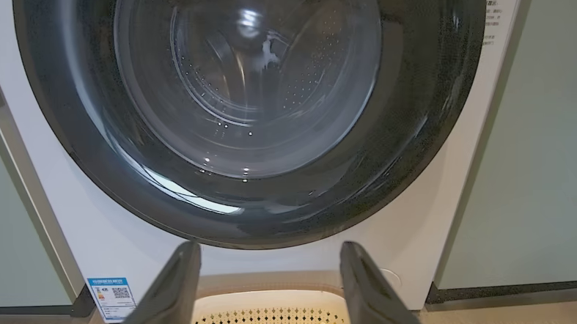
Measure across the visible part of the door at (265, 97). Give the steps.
Actual size ≈ 46.2 cm
Edge pixels: (35, 97), (467, 97)
Size in pixels = 467 - 35 = 432 px
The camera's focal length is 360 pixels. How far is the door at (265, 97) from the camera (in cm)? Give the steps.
Distance = focal length × actual size / size in pixels = 360 × 46.2 / 432 = 38.5 cm
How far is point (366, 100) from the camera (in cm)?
42.3
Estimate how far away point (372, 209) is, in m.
0.468
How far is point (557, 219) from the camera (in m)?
0.553
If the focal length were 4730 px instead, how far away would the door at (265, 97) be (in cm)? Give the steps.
Distance = focal length × actual size / size in pixels = 4730 × 46.2 / 432 = 505.8 cm
